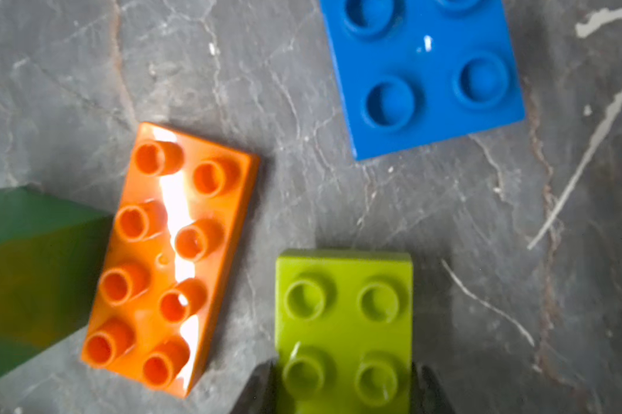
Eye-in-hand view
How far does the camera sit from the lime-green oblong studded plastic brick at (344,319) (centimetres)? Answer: about 8.6 cm
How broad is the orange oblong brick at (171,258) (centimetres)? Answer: about 3.3 cm
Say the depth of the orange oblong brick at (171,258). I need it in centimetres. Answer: about 10.5 cm
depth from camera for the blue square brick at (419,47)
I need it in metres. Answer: about 0.072 m
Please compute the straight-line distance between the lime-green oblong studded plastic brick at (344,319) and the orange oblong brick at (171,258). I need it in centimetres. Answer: about 5.1 cm
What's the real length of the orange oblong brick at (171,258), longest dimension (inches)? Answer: about 2.5 in
